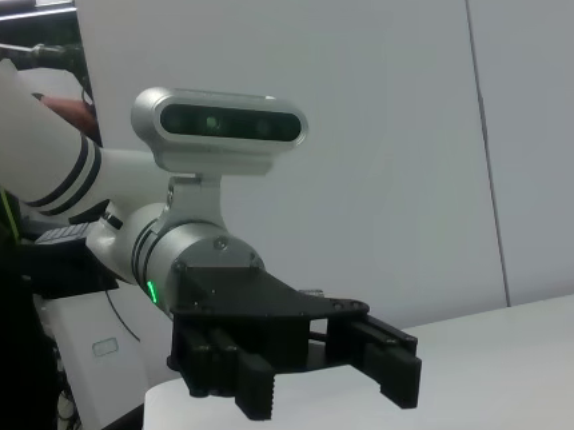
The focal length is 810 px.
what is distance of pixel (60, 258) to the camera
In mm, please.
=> 1800mm.
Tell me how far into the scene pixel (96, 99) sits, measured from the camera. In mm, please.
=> 810mm.
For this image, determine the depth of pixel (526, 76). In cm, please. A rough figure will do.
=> 87cm.
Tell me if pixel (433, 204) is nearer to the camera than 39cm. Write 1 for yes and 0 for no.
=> 0
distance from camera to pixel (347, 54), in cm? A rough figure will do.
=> 84cm.
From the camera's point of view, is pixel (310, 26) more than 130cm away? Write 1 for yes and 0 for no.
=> 0
